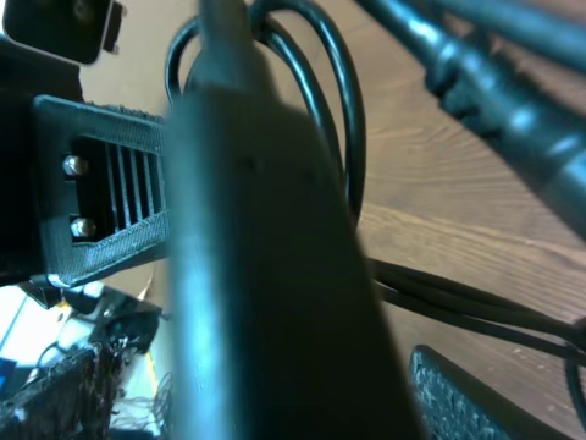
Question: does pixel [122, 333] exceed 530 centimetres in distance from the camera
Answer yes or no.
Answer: No

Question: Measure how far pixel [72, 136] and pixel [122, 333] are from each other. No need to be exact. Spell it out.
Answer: Three hundred seventy-three centimetres

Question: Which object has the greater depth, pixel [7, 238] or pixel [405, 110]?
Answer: Pixel [405, 110]

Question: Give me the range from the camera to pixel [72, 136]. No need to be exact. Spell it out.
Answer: Twelve centimetres

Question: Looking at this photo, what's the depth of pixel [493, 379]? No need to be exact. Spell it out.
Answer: Thirty-four centimetres

